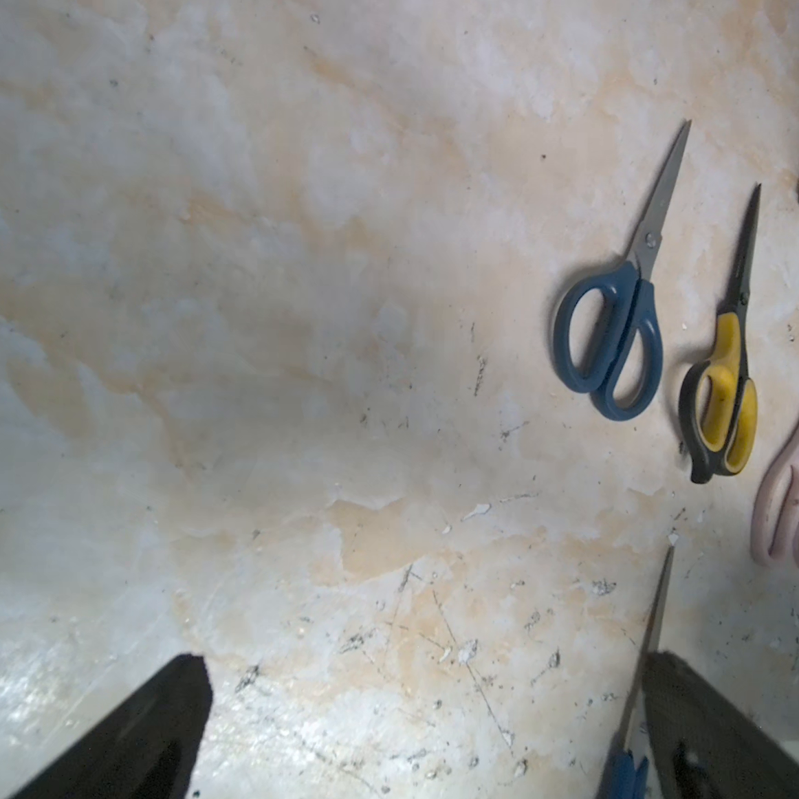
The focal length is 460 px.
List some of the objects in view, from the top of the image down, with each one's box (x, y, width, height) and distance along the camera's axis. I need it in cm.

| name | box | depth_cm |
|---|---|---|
| dark blue scissors | [552, 121, 138, 300] | 22.3 |
| yellow and black scissors | [678, 184, 83, 300] | 25.0 |

